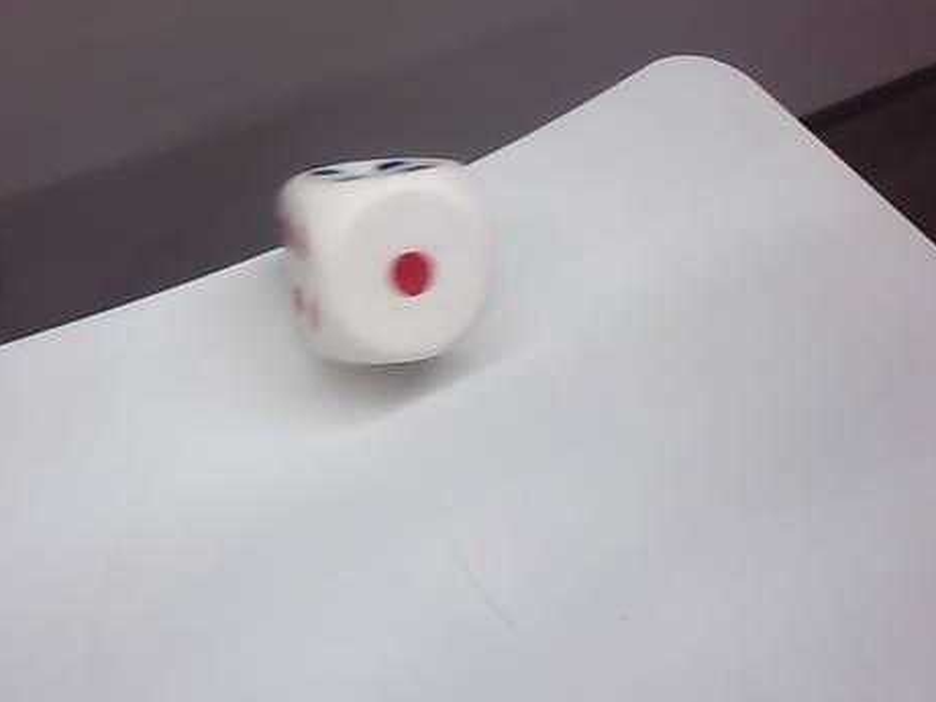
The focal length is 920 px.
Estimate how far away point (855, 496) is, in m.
0.474
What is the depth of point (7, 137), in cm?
79.9
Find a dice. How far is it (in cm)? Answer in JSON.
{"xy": [384, 235], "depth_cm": 40.6}
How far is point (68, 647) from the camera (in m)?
0.385
